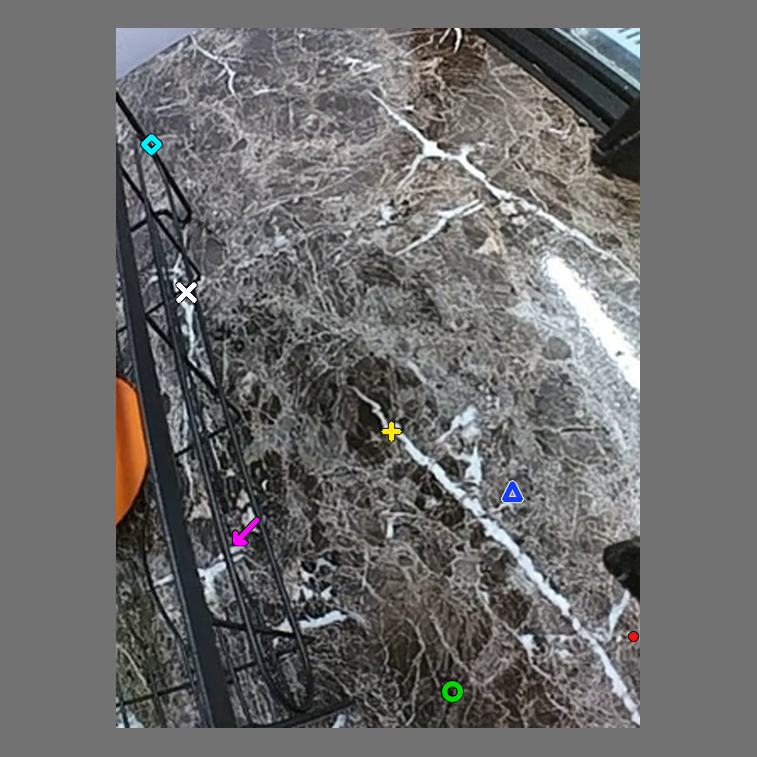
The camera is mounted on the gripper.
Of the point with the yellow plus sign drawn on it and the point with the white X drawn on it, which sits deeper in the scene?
That would be the point with the white X drawn on it.
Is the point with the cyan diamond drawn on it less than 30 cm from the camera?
no
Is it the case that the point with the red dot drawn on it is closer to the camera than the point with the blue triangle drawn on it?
yes
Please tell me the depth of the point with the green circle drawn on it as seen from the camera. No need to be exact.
Close to 26 cm.
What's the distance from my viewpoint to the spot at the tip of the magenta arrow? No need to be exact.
It's roughly 32 cm from the lens.
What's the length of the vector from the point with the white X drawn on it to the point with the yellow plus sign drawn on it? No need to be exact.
I'd say 20 cm.
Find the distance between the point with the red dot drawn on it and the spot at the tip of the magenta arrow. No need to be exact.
Straight line: 22 cm.
